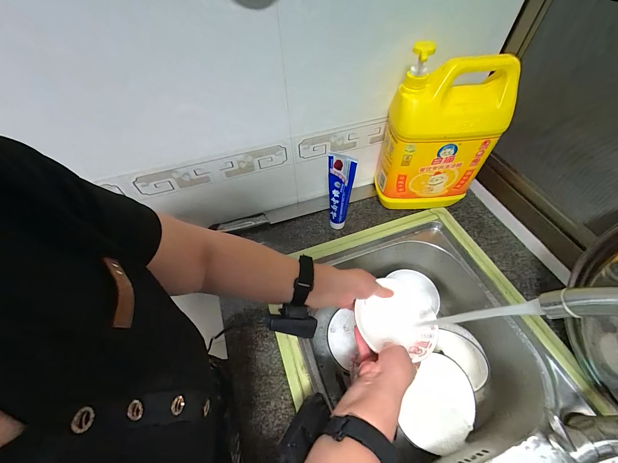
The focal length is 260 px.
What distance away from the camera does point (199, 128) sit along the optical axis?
43.0 cm

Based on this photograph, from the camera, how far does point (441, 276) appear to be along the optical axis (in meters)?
0.602

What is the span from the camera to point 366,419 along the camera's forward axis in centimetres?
28.3

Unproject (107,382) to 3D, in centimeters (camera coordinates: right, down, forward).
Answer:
(-12.6, 9.5, 16.6)

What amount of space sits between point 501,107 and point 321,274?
39.3cm

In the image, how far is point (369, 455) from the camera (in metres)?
0.251

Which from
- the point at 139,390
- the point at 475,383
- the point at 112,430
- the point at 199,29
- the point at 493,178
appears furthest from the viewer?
the point at 493,178

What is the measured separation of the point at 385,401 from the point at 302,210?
404 millimetres

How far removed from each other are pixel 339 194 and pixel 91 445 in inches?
17.48

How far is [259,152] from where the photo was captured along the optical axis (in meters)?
0.483

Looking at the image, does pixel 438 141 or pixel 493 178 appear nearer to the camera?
pixel 438 141

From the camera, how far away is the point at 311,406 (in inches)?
12.51

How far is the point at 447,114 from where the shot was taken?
0.427m

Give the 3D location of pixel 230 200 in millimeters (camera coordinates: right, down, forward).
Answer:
(-165, -64, 553)

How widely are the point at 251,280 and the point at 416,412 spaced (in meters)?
0.378

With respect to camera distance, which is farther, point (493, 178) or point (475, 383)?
point (493, 178)

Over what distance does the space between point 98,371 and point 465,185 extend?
0.620 meters

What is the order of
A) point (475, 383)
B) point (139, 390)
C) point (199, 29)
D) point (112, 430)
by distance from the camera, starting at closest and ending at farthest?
point (112, 430), point (139, 390), point (199, 29), point (475, 383)

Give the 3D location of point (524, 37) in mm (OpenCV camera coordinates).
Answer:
(376, -339, 462)

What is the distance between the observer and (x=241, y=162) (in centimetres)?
49.4

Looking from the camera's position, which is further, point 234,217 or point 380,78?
point 234,217

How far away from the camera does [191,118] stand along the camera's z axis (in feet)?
1.389

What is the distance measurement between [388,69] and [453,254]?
37.5 cm
